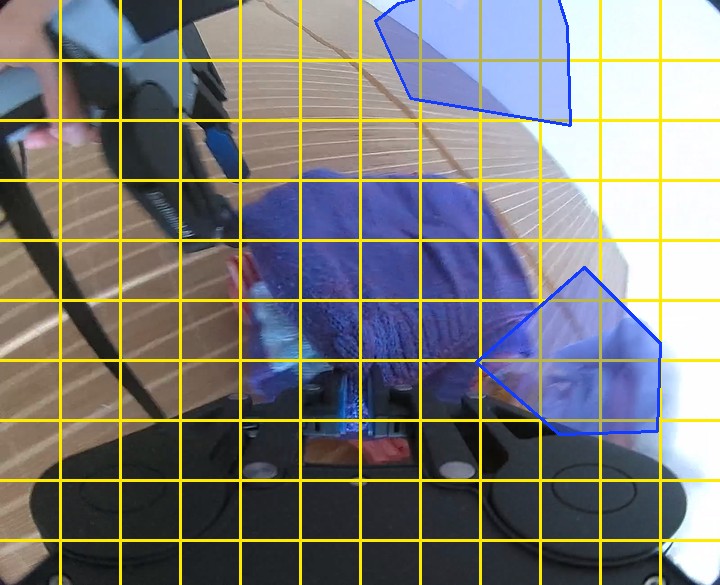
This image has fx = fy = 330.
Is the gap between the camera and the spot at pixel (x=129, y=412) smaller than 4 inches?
no
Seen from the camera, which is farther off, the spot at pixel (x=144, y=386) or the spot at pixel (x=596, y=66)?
the spot at pixel (x=596, y=66)
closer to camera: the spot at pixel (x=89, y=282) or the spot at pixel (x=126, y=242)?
the spot at pixel (x=89, y=282)
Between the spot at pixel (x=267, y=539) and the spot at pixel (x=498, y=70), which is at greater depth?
the spot at pixel (x=498, y=70)
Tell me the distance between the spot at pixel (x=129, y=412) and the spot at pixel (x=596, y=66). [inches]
46.4 inches
